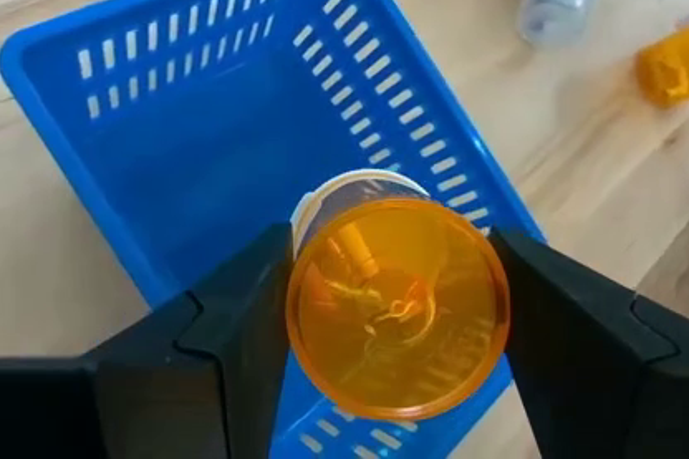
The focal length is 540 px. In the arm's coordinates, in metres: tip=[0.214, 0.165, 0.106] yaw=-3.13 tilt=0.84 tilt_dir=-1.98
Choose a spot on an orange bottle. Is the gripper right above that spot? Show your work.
Orange bottle: pixel (396, 302)
Where the gripper would land: (391, 259)
Gap right in the image ≈ -0.006 m
Gap up in the image ≈ -0.011 m
Image right, in the arm's axes = (cos(yaw), sin(yaw)) = (cos(-3.13), sin(-3.13)) = (-1.000, -0.012)
Image up, in the arm's axes = (-sin(yaw), cos(yaw)) = (0.012, -1.000)
Move = gap right · image right + gap up · image up = -0.006 · (-1.000, -0.012) + (-0.011) · (0.012, -1.000) = (0.006, 0.011) m
Goal = tip + move = (0.214, 0.165) + (0.006, 0.011) = (0.220, 0.176) m
Length of the move = √(0.006² + 0.011²) = 0.013 m
Lined up (within 0.02 m)? 0.013 < 0.02, so yes
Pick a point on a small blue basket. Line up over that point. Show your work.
Small blue basket: pixel (222, 111)
Where the gripper would land: (391, 259)
Gap right in the image ≈ -0.020 m
Gap up in the image ≈ 0.072 m
Image right, in the arm's axes = (cos(yaw), sin(yaw)) = (cos(-3.13), sin(-3.13)) = (-1.000, -0.012)
Image up, in the arm's axes = (-sin(yaw), cos(yaw)) = (0.012, -1.000)
Move = gap right · image right + gap up · image up = -0.020 · (-1.000, -0.012) + 0.072 · (0.012, -1.000) = (0.021, -0.072) m
Goal = tip + move = (0.214, 0.165) + (0.021, -0.072) = (0.235, 0.093) m
Length of the move = √(0.021² + (-0.072)²) = 0.075 m
Lined up before moving (within 0.02 m)? 0.075 ≥ 0.02, so no
